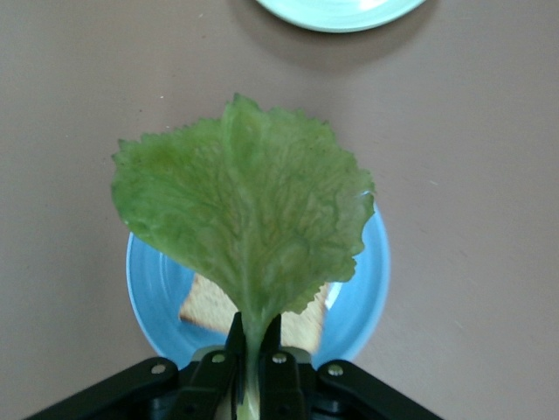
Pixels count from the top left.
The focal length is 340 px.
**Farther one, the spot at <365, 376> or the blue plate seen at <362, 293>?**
blue plate seen at <362, 293>

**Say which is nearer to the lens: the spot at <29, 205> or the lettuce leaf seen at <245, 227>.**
lettuce leaf seen at <245, 227>

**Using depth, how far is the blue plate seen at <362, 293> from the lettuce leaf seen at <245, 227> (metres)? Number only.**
0.150

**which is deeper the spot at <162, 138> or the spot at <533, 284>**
spot at <533, 284>

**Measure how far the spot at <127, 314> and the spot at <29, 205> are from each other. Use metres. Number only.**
0.133

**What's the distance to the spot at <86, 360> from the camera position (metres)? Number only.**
0.277

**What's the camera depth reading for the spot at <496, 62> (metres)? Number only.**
0.288

